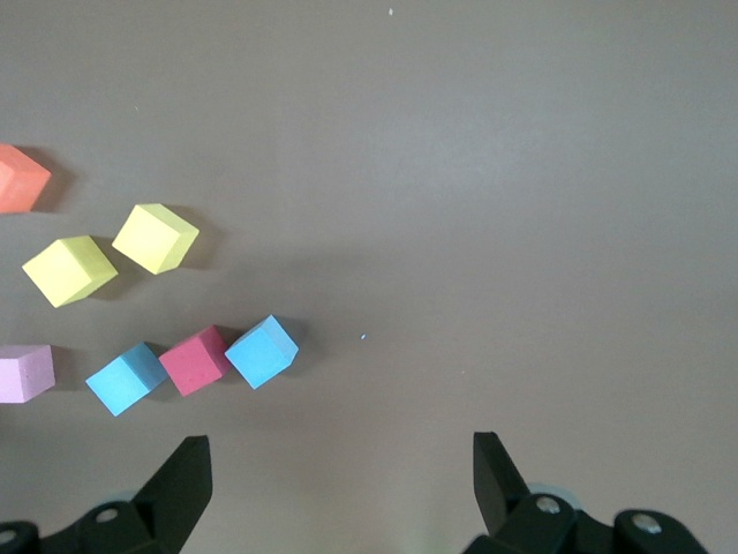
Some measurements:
The blue block at pixel (265,351) is at a depth of 55.3cm.
To grasp the blue block at pixel (265,351), the gripper must open about 7.6cm.
Looking through the camera, the pink block at pixel (196,362) is about 55.9cm away.
